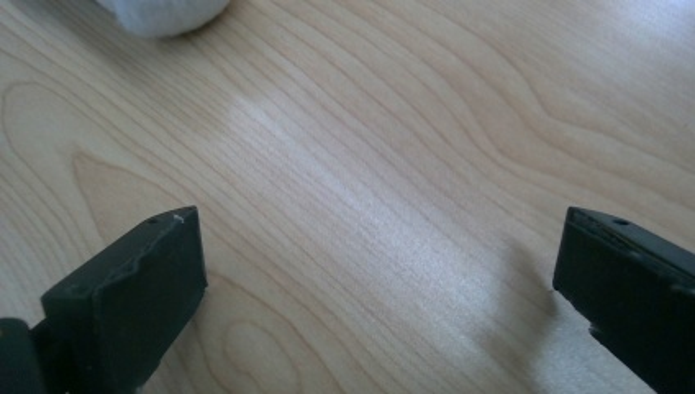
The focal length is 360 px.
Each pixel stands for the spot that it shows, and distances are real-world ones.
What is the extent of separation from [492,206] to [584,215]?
1.34 inches

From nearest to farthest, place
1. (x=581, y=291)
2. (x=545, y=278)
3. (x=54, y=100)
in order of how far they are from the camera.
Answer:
(x=581, y=291) < (x=545, y=278) < (x=54, y=100)

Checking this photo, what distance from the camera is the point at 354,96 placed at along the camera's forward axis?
0.414 feet

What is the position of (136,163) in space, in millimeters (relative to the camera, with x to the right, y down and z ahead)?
(-68, -11, 115)

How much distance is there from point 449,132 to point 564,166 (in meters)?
0.039

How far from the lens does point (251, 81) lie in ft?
0.421

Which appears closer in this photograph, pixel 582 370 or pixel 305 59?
pixel 582 370

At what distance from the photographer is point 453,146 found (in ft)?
0.388

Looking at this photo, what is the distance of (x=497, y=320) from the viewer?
0.319 feet

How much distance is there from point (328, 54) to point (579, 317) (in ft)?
0.386

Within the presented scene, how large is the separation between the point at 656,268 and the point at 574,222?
1.9cm

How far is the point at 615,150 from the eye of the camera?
0.118m

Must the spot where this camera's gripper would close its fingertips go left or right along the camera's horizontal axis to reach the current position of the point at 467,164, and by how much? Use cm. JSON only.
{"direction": "right", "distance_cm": 3.0}

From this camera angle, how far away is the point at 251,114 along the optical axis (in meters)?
0.123

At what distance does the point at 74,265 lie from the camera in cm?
10.2

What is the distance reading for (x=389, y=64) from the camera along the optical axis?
5.19 inches

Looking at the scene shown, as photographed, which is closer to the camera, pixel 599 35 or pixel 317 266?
pixel 317 266

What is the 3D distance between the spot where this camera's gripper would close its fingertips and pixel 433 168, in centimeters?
2.5

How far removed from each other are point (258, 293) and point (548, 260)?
0.084 metres

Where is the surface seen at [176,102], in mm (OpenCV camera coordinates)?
(-60, -33, 125)

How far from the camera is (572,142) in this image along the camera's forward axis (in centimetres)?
12.0

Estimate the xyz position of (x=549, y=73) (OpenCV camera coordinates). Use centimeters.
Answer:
(7.5, -4.6, 13.1)

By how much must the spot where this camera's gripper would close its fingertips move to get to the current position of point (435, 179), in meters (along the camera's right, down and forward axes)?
(0.019, -0.012, 0.001)

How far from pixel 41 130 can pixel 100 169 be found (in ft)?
0.093

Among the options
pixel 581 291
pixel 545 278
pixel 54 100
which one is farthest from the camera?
pixel 54 100

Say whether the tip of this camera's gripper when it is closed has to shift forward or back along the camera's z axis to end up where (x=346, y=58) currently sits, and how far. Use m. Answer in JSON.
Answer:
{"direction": "forward", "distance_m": 0.020}
